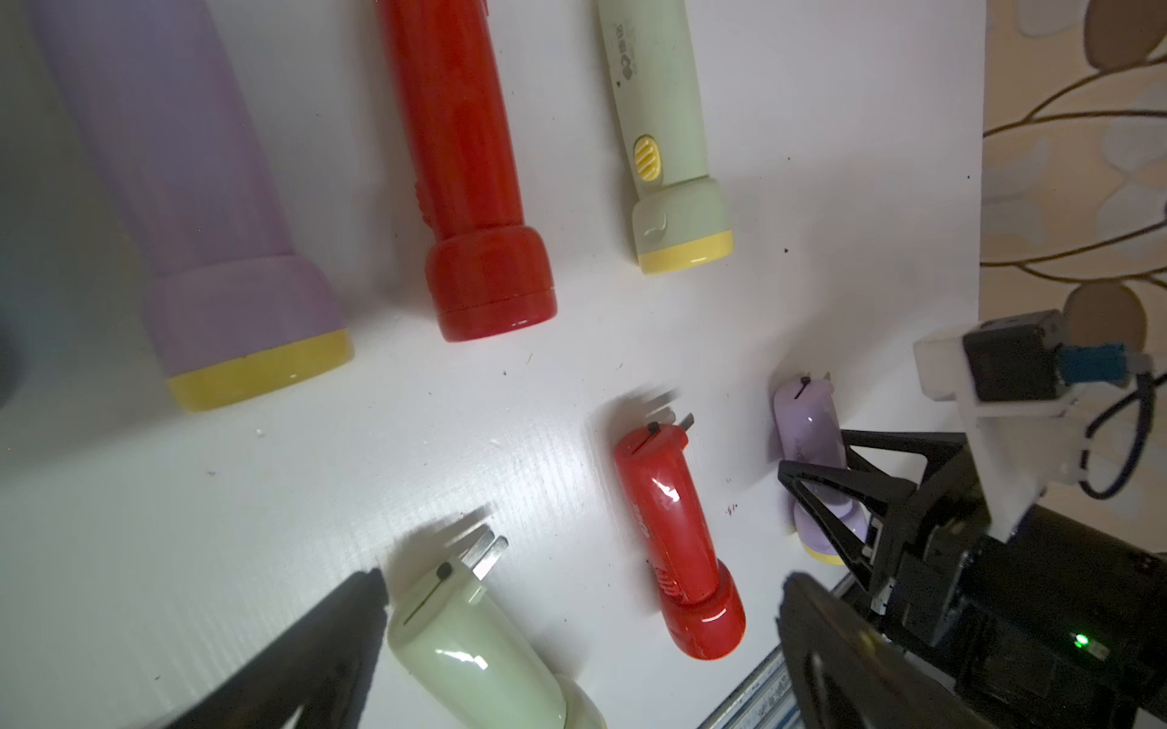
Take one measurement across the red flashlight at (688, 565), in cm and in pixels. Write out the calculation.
Real size ≈ 12.4 cm
Edge pixels: (644, 428), (718, 658)
Size in the image = sqrt((718 - 644)^2 + (658 - 428)^2) = 242 px
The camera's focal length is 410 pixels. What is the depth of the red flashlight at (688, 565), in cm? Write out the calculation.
Distance = focal length * real size / size in the image = 410 * 12.4 / 242 = 21.0 cm
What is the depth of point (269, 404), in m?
0.14
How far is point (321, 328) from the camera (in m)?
0.12
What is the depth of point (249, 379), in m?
0.11
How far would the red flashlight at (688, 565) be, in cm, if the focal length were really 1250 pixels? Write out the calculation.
Distance = focal length * real size / size in the image = 1250 * 12.4 / 242 = 64.0 cm
